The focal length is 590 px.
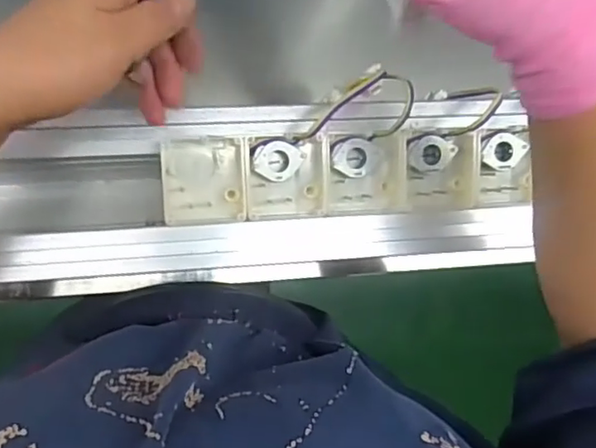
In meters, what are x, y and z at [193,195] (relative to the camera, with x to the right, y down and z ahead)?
(-0.067, -0.018, 0.376)

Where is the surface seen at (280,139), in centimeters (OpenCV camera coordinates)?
(-1.2, -5.2, 37.1)

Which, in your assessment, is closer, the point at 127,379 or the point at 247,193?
the point at 127,379

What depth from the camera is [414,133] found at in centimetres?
38.5

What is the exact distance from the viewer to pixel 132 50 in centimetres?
25.8

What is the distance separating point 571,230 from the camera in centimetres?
28.5

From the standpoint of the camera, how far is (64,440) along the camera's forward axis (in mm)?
216

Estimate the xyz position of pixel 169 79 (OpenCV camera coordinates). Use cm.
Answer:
(-7.0, -7.7, 31.9)

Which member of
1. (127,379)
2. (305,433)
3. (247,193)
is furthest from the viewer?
(247,193)

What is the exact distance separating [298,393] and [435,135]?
208 mm

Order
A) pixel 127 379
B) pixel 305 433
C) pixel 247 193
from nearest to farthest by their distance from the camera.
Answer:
pixel 305 433
pixel 127 379
pixel 247 193

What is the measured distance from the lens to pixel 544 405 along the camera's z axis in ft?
0.97

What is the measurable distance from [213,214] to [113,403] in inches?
5.88

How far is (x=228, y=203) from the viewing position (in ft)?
1.22

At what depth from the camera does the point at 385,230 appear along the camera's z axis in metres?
0.49

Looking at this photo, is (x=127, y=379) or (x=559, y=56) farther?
(x=127, y=379)

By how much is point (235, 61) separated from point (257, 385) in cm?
51.2

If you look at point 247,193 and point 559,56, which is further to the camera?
point 247,193

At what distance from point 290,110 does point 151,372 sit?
193mm

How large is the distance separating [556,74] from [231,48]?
50.7cm

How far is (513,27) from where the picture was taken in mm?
236

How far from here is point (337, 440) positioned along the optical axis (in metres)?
0.24

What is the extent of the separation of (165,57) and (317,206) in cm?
13.4
